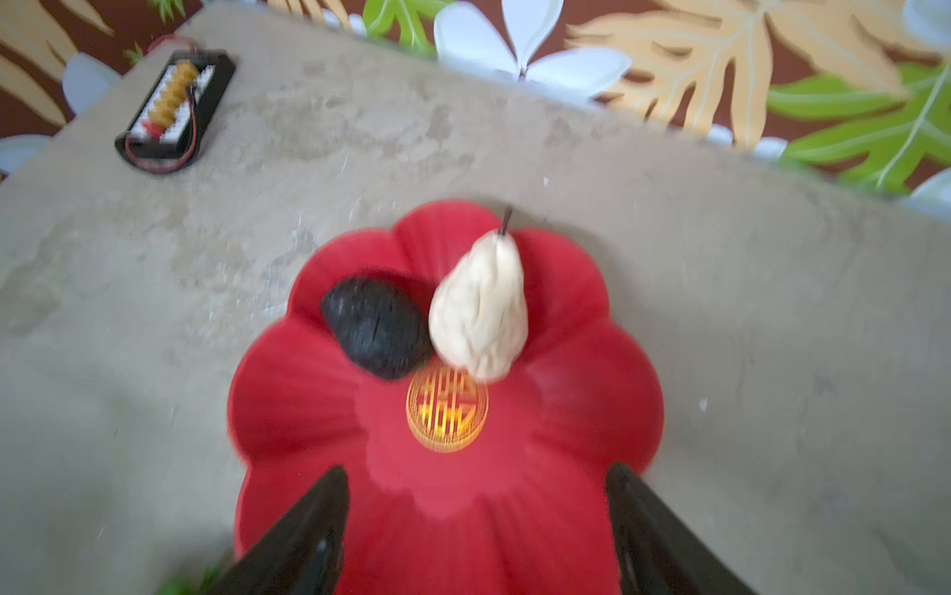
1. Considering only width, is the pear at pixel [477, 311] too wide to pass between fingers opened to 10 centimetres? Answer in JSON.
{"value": false}
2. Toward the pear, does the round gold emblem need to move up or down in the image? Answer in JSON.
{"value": "up"}
